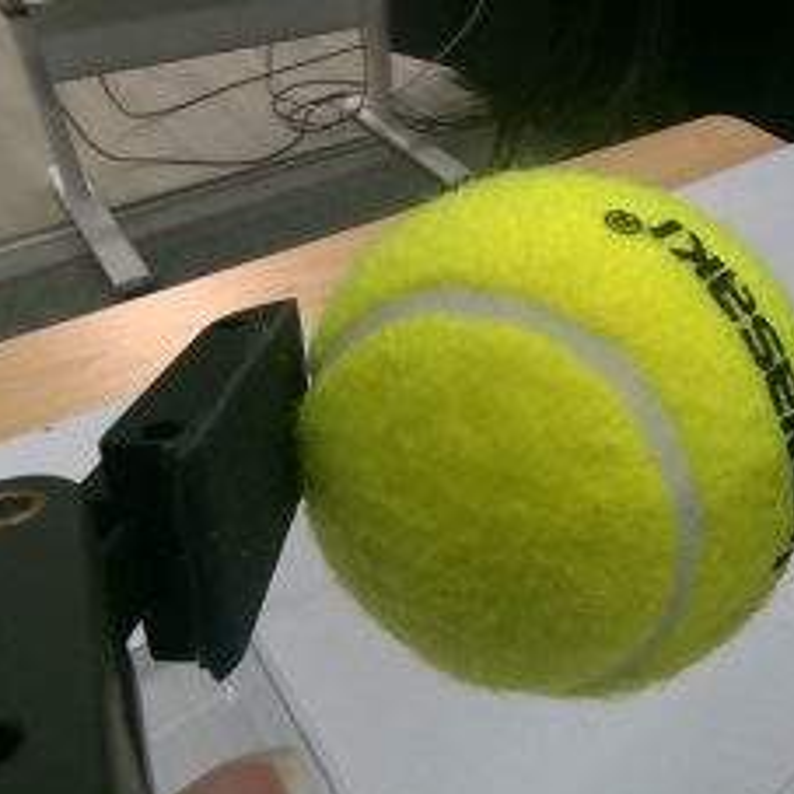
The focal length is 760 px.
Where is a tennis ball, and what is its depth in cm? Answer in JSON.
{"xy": [561, 428], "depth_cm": 8.2}
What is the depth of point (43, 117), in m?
1.51
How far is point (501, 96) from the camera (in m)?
2.18
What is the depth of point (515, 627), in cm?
9.0
